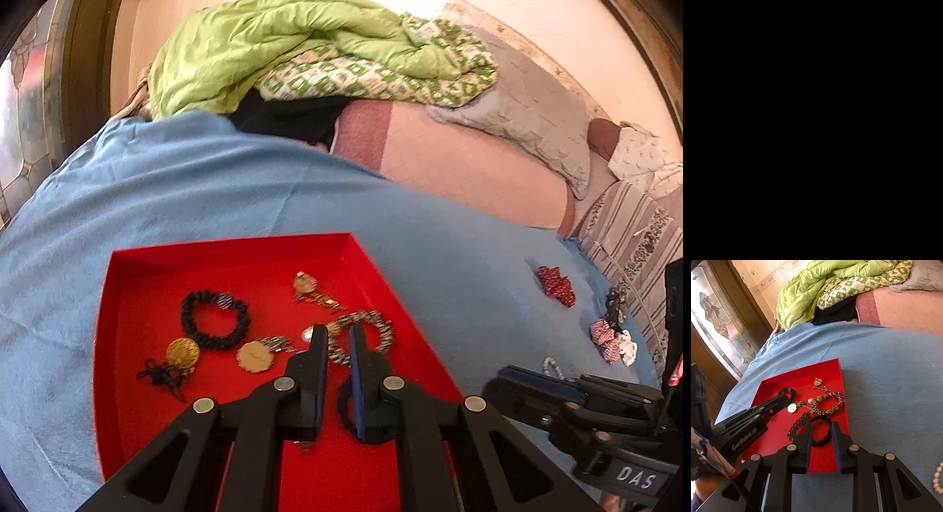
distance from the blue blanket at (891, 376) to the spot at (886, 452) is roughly 0.162m
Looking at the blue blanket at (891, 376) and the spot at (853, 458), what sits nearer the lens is the spot at (853, 458).
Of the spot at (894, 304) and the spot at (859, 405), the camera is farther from the spot at (894, 304).
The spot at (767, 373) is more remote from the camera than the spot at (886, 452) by 0.271m.
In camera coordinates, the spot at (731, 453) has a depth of 0.069m.
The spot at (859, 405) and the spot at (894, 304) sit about 0.451m from each other.
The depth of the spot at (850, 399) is 0.229m.
